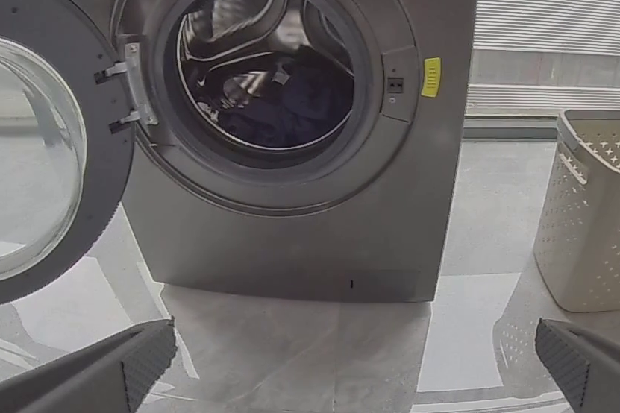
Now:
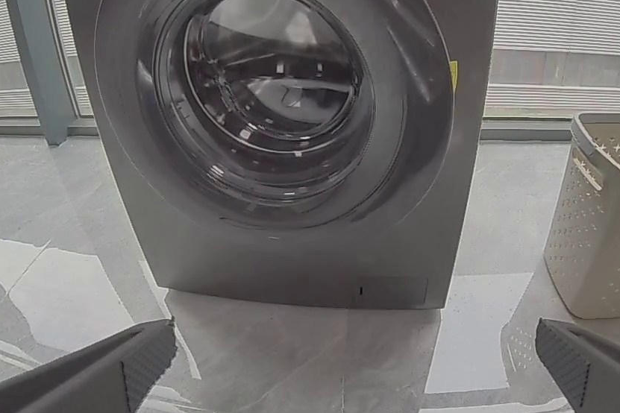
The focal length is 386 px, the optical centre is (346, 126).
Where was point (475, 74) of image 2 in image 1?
[457, 72]
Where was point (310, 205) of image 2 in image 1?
[300, 200]
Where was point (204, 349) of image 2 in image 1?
[198, 342]
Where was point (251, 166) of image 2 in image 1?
[243, 162]
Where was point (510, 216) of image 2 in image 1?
[501, 212]
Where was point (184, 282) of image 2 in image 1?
[179, 277]
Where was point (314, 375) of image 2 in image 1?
[306, 367]
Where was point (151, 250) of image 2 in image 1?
[146, 246]
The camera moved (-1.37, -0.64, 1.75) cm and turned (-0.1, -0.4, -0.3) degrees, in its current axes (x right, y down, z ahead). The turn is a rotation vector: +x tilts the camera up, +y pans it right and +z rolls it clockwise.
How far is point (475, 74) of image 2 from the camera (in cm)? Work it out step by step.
Match in image 1: (457, 72)
Lens distortion: small
Corrected for the turn = (457, 72) rotated by (0.1, 0.4, 0.3) degrees = (460, 72)
Parallax in x = 460 - 475 = -15 px
Pixels from centre = 460 - 346 = 114 px
Depth = (focal length * move right - pixels from centre * move ahead) / parallax = (386 * (-1.37) - 114 * 1.75) / (-15) = (-528.82 - 199.5) / (-15) = -728.32 / (-15) = 48.6 cm
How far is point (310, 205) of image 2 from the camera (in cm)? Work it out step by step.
Match in image 1: (300, 200)
Lens distortion: small
Corrected for the turn = (300, 200) rotated by (0.1, 0.4, 0.3) degrees = (302, 199)
Parallax in x = 302 - 310 = -8 px, too small to triangulate
Depth ~ 59.3 cm
